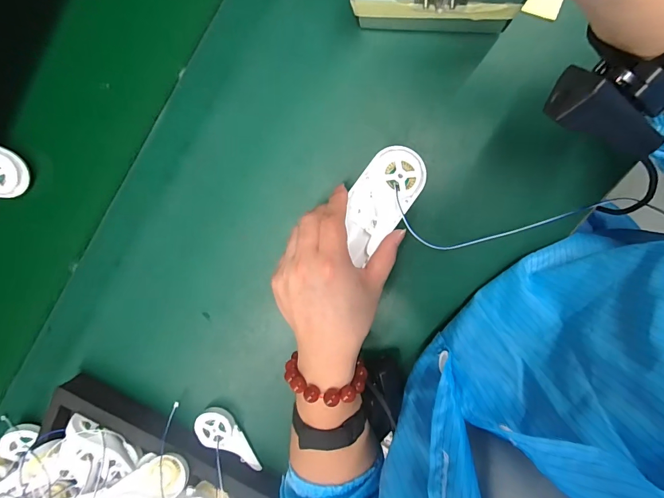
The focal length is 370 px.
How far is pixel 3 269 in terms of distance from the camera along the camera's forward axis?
0.49 meters

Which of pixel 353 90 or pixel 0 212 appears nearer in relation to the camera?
pixel 353 90

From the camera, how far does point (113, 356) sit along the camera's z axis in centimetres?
43.8

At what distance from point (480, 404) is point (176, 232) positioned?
335 mm

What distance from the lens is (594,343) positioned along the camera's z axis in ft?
0.76

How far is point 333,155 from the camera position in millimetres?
366

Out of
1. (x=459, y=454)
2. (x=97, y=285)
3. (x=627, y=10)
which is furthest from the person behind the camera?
(x=97, y=285)

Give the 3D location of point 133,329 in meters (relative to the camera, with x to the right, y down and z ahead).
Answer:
(-0.221, 0.091, 0.428)

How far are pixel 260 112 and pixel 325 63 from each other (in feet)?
0.25

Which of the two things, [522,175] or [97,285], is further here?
[97,285]

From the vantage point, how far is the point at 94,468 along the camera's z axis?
427mm

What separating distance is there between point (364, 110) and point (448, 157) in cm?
9.1

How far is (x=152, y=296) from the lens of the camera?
420mm

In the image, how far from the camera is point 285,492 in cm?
36.8

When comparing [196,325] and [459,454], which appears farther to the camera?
[196,325]

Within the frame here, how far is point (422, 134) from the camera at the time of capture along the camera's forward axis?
0.35m

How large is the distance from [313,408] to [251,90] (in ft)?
0.98

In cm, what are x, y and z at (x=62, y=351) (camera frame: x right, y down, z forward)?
(-31.7, 12.1, 45.5)

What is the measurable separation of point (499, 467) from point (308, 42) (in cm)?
37.3

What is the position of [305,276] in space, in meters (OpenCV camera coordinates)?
(-0.020, 0.022, 0.302)

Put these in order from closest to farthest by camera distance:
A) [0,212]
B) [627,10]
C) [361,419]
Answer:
[627,10] < [361,419] < [0,212]

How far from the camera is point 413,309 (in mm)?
391

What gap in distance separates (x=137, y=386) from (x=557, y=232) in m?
0.48
